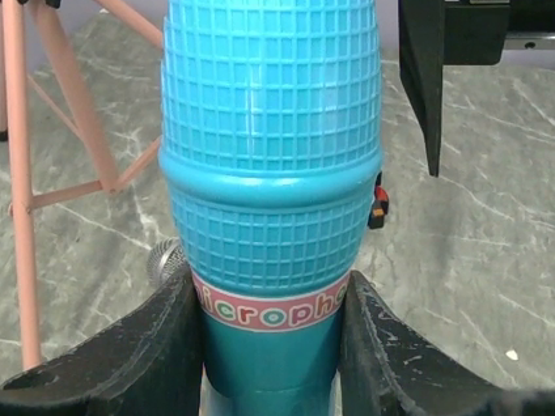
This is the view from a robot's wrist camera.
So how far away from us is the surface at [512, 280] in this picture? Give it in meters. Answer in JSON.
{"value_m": 0.499}
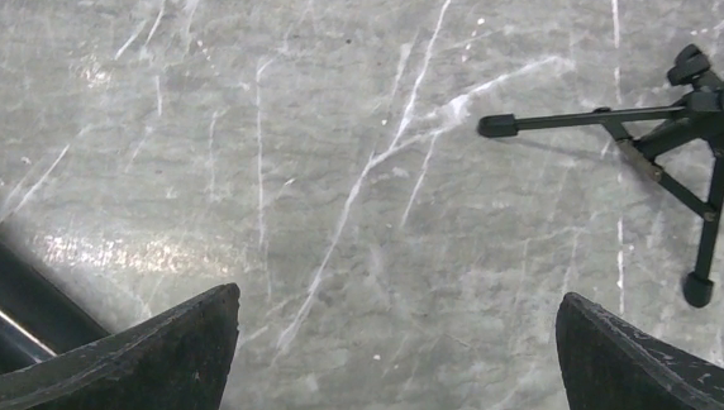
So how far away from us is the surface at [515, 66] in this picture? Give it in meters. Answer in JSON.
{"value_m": 0.334}
